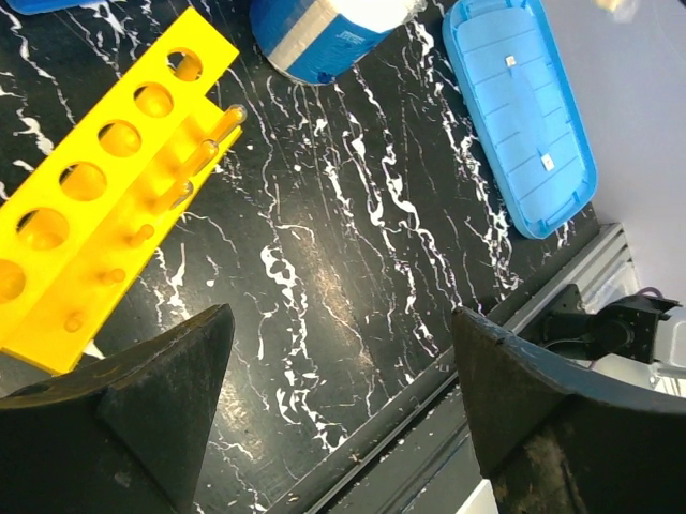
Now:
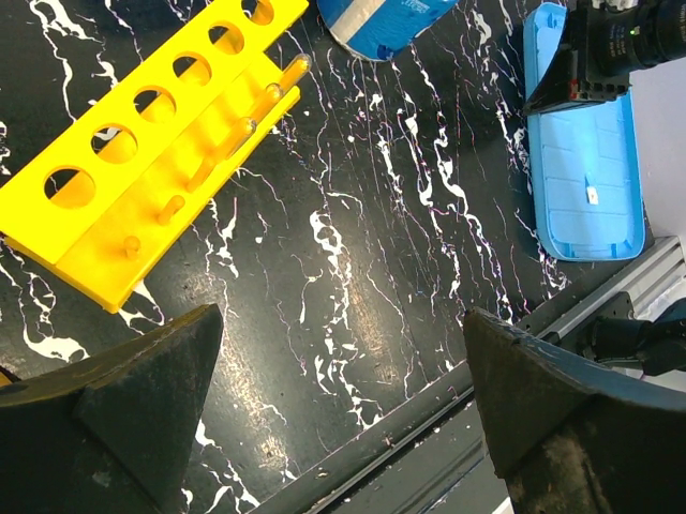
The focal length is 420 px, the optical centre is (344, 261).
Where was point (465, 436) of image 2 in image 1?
[429, 443]
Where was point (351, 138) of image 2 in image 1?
[297, 167]
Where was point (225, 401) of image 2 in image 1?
hidden
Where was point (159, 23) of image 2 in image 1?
[83, 69]
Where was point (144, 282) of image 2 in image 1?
[94, 342]
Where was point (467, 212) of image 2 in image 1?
[419, 227]
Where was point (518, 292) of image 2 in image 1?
[472, 298]
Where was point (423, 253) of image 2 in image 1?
[378, 273]
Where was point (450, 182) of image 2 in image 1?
[400, 199]
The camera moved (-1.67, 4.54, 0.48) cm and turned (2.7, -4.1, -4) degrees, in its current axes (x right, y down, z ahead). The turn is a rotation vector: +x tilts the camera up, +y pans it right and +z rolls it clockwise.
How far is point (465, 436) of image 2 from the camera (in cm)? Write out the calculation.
In image 1: (429, 443)
Lens distortion: small
With the camera's turn undone = (429, 443) rotated by (-2.7, 4.1, 4) degrees = (449, 477)
Shift in y = 477 − 436 = 41 px
Pixels from centre = 477 − 261 = 216 px
Depth = (focal length × move down − pixels from centre × move ahead) / shift = (420 × 4.54 − 216 × 0.48) / 41 = (1906.8 − 103.68) / 41 = 1803.12 / 41 = 44.0 cm
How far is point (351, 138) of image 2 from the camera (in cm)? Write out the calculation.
In image 1: (297, 167)
Lens distortion: small
With the camera's turn undone = (297, 167) rotated by (-2.7, 4.1, 4) degrees = (333, 186)
Shift in y = 186 − 138 = 48 px
Pixels from centre = 186 − 261 = -75 px
Depth = (focal length × move down − pixels from centre × move ahead) / shift = (420 × 4.54 − (-75) × 0.48) / 48 = (1906.8 − (-36)) / 48 = 1942.8 / 48 = 40.5 cm
